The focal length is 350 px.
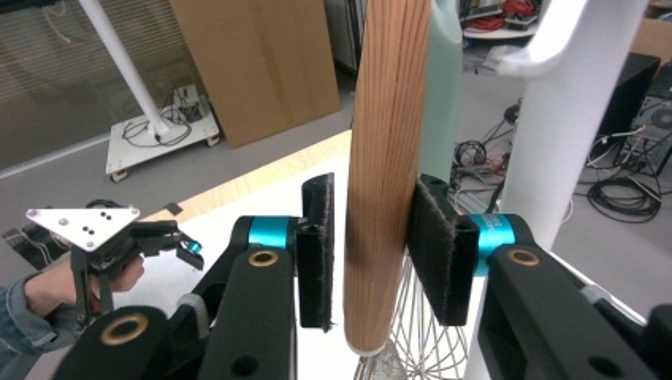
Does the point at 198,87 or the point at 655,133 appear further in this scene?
the point at 198,87

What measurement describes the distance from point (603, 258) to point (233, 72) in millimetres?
1824

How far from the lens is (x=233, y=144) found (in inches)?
81.78

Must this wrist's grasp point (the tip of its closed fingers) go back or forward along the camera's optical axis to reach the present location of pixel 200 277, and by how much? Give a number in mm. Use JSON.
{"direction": "forward", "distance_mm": 440}

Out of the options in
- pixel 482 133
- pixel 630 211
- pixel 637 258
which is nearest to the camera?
pixel 637 258

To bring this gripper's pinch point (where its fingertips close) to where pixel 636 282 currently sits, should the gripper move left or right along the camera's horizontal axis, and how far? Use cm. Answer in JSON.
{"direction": "right", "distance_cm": 94.0}

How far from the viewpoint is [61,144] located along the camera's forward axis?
7.723 ft

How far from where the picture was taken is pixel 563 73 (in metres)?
0.082

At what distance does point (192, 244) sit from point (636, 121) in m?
1.633

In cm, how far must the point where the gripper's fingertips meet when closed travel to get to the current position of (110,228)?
35.1

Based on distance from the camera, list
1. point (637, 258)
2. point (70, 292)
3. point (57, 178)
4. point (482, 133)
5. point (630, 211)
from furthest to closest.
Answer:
point (57, 178) > point (482, 133) > point (630, 211) > point (637, 258) > point (70, 292)

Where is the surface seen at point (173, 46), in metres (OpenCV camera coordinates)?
(-1.075, -0.943, 2.261)

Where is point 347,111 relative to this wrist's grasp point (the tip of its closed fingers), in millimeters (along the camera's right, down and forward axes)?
(64, -501, 2082)

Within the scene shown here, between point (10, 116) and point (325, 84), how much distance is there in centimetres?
199.2

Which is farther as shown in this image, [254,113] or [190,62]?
[190,62]

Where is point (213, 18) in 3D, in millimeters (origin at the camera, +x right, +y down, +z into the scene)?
(-596, -829, 1657)

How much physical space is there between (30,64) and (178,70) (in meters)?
0.810

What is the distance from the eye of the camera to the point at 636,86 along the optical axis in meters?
1.355

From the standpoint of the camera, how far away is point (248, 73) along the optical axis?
73.55 inches

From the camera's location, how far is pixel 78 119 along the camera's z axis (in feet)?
7.622

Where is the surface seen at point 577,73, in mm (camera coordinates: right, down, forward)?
(57, -27, 80)

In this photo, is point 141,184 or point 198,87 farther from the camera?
point 198,87

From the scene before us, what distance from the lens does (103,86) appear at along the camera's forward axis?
7.485ft

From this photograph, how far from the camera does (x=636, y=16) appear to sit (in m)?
0.072

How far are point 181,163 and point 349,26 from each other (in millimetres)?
1344

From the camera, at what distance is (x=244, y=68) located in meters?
1.847

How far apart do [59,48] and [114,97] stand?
1.276ft
